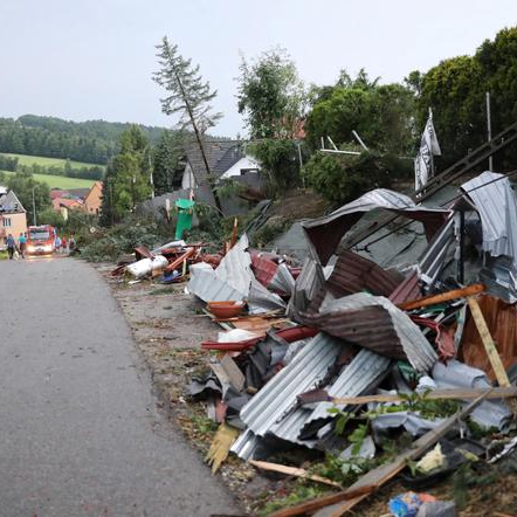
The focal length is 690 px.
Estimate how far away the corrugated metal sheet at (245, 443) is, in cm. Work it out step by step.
Opposite edges: (254, 433), (238, 457)
Actual size: about 24.0 cm
Size in pixels = sqrt((254 - 238)^2 + (457 - 433)^2) = 29 px
Distance from the camera = focal length * actual size / size in pixels = 690 * 24.0 / 29 = 571.0 cm
